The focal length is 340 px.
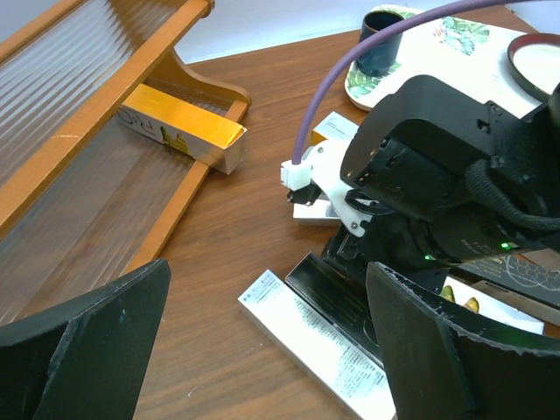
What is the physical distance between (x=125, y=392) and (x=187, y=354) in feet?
0.818

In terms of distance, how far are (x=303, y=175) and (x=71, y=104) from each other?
208mm

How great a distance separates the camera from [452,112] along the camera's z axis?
16.6cm

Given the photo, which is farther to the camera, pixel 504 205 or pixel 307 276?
pixel 307 276

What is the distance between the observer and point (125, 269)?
0.371 meters

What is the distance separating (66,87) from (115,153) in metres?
0.147

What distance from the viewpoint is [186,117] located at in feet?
1.323

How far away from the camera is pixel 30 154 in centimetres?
25.8

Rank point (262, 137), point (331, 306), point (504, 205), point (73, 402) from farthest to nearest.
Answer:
point (262, 137)
point (331, 306)
point (504, 205)
point (73, 402)

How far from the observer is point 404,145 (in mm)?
171

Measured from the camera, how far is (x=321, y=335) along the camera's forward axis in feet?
1.031

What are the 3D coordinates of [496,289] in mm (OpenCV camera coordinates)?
(215, 78, 345)

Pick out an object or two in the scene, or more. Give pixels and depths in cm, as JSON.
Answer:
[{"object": "dark cup", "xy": [378, 59], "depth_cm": 53.5}]

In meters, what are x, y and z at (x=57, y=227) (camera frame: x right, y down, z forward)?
(-0.261, 0.017, 0.385)

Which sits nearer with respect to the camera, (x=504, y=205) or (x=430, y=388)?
(x=430, y=388)

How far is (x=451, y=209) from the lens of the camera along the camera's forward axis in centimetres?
20.2

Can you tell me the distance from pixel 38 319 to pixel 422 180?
0.558ft

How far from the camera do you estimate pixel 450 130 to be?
15.8 cm
